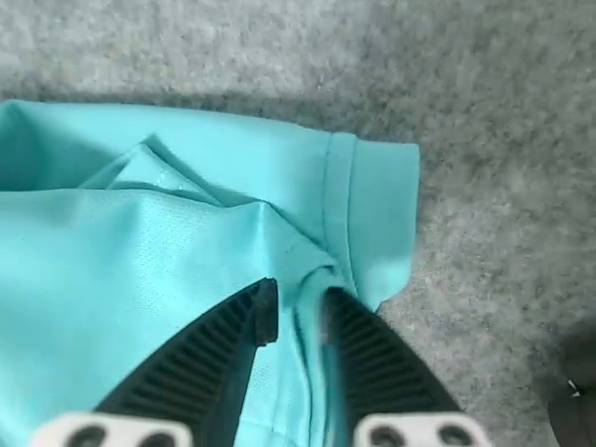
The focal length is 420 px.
Q1. What margin of depth does the spot at (539, 425) have over the spot at (336, 213)? (Unit: meters)
A1. ~0.060 meters

Q2. Check whether the distance from the camera to the spot at (556, 153) exceeds 0.3 meters. Answer yes or no.
A2. No

Q3. With the spot at (228, 356) as zero, what's the depth of the spot at (75, 99)? (Unit: meters)
A3. ~0.046 meters

Q4. camera to the spot at (481, 328) distance pls
(Unit: meters)
A4. ~0.176 meters

